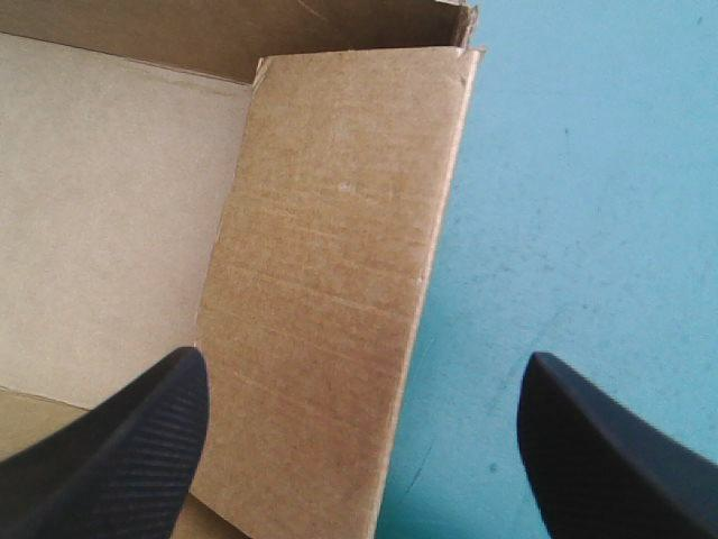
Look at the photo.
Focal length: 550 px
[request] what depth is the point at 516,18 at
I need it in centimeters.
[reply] approx. 28.2 cm
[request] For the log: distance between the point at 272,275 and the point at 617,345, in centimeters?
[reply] approx. 18.6 cm
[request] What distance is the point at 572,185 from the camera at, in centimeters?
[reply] approx. 27.9 cm
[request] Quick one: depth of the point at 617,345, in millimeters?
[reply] approx. 275 mm
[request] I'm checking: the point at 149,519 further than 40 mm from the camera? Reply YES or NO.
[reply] YES
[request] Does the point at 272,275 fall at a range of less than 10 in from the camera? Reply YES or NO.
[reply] YES
